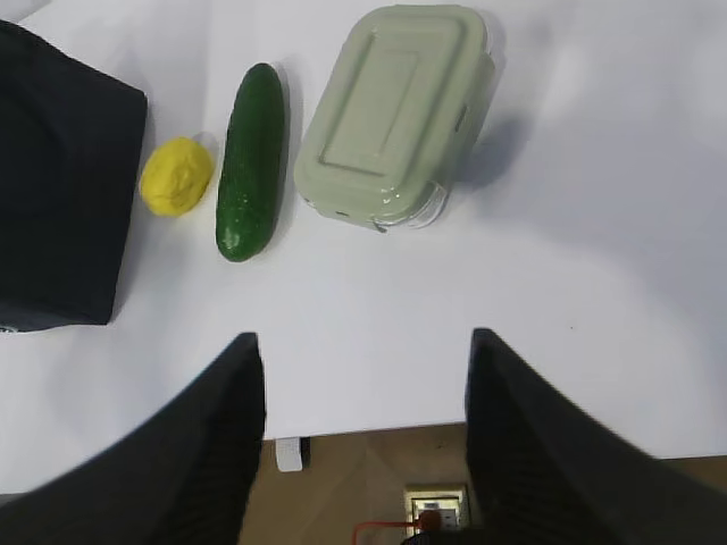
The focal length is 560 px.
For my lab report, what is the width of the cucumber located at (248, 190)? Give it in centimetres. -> 4 cm.
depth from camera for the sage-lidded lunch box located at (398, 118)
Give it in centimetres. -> 32 cm.
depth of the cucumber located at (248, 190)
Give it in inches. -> 16 in.
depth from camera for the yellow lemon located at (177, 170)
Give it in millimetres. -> 440 mm.
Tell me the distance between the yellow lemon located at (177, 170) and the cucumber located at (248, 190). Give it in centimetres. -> 8 cm.
